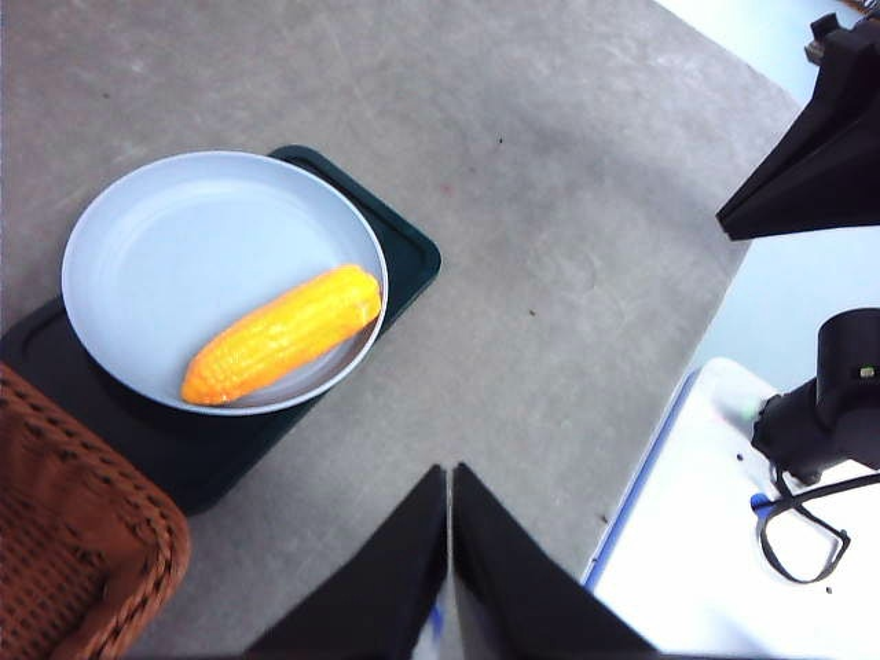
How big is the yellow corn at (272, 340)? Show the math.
True size: about 14.2 cm
Opposite edges: (181, 392), (376, 282)
Size in the image = sqrt((376 - 181)^2 + (392 - 282)^2) = 224 px
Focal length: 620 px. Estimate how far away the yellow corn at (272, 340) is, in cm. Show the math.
Depth = focal length * true size / size in the image = 620 * 14.2 / 224 = 39.3 cm
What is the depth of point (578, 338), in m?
0.507
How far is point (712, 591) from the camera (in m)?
0.425
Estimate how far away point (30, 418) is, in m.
0.306
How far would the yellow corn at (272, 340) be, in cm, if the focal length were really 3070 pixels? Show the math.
Depth = focal length * true size / size in the image = 3070 * 14.2 / 224 = 194.6 cm
